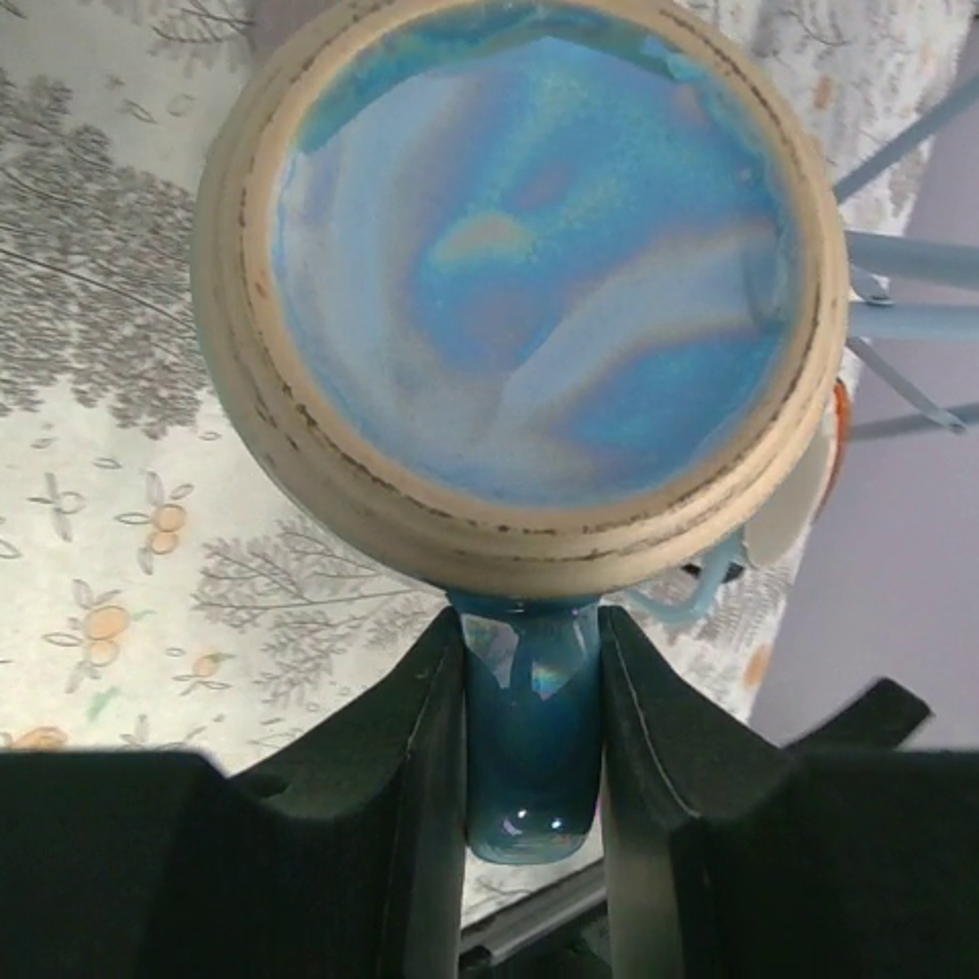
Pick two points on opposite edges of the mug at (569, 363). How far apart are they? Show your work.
Physical size: about 7.1 cm
Opposite edges: (307, 511), (835, 214)
Apparent size = sqrt((835 - 307)^2 + (511 - 214)^2) = 606 px
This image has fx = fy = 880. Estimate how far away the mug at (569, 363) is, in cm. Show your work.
Distance from the camera = focal length * physical size / apparent size = 880 * 7.1 / 606 = 10.3 cm
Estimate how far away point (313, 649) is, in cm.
33.8
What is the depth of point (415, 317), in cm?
9.8
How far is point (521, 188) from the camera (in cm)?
10.1
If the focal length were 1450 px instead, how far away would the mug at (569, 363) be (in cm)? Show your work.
Distance from the camera = focal length * physical size / apparent size = 1450 * 7.1 / 606 = 17.0 cm
